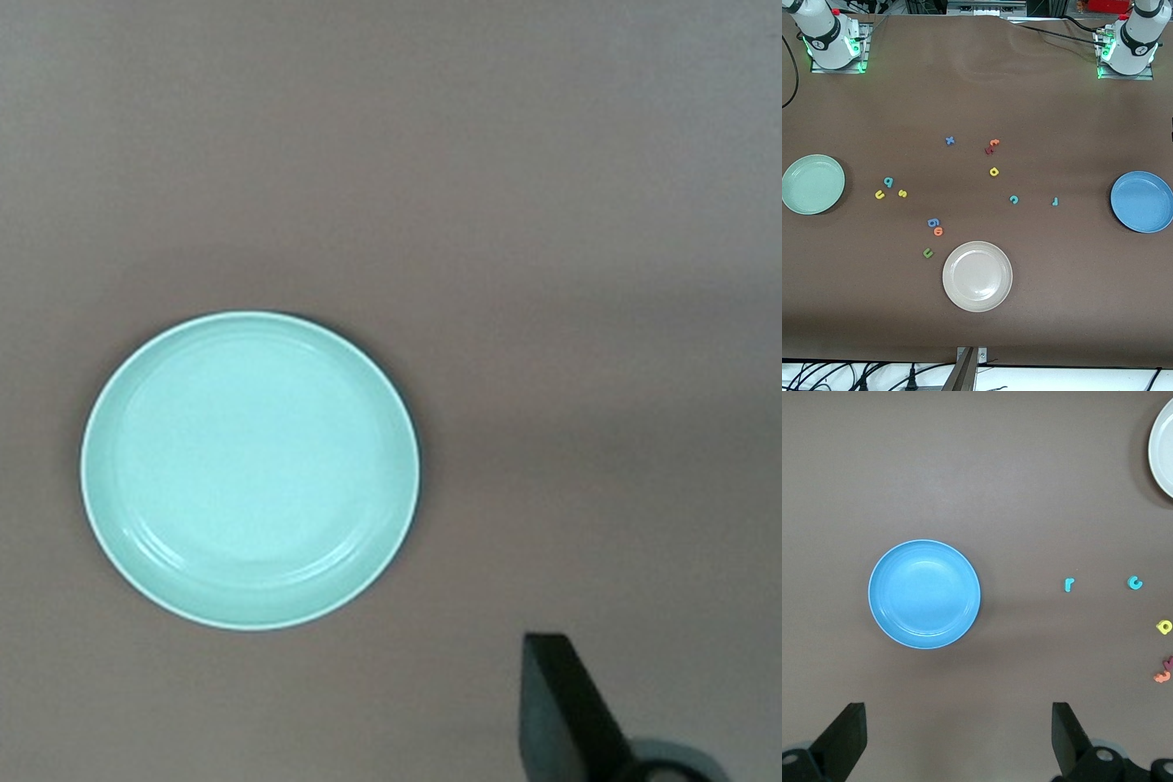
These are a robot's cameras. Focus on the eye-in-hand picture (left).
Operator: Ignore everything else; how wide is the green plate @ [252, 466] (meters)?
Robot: 0.199 m
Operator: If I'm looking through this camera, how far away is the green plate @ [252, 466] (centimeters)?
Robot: 55.0 cm
